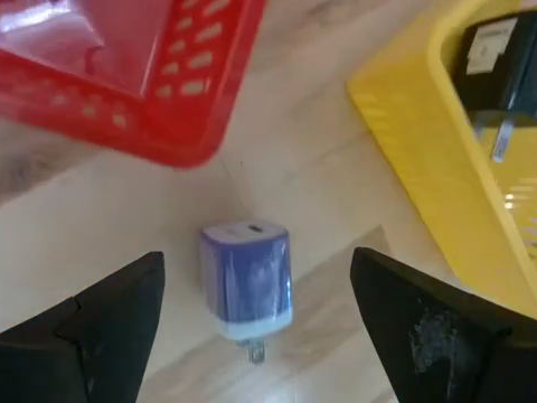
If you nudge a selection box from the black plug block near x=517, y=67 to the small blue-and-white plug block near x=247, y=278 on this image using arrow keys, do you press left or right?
left
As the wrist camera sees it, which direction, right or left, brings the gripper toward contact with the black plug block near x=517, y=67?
right
